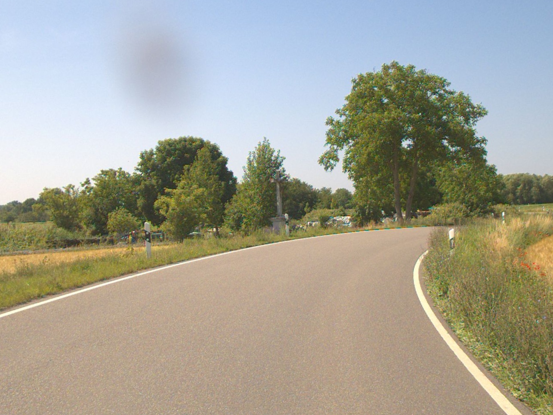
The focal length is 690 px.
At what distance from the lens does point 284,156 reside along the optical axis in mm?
41456

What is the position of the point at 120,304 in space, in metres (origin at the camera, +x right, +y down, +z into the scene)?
(-2.36, 1.39, 10.51)

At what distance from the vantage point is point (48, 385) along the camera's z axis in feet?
19.2

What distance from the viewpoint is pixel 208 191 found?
3989cm

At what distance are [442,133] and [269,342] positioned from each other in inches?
1822

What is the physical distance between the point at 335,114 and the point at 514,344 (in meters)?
46.5

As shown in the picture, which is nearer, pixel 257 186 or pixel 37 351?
pixel 37 351

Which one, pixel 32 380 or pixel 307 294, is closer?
pixel 32 380

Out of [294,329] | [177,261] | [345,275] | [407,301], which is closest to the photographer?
[294,329]

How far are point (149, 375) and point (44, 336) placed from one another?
7.52ft

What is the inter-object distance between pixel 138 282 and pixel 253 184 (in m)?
27.3

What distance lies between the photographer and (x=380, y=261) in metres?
19.2

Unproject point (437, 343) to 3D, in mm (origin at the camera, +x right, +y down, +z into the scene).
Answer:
(1854, 1490, 7964)

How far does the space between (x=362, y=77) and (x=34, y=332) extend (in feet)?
148

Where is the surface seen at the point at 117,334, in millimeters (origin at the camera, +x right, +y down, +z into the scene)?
(-1854, 1413, 8110)

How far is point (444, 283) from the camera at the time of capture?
438 inches

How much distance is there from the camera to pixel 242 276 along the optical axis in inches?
585

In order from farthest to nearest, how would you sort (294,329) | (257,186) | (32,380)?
(257,186)
(294,329)
(32,380)

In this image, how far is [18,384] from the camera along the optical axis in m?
5.90

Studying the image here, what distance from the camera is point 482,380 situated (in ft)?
20.8

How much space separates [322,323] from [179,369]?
3.03 m

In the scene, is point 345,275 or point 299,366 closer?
point 299,366

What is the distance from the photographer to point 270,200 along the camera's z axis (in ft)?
136
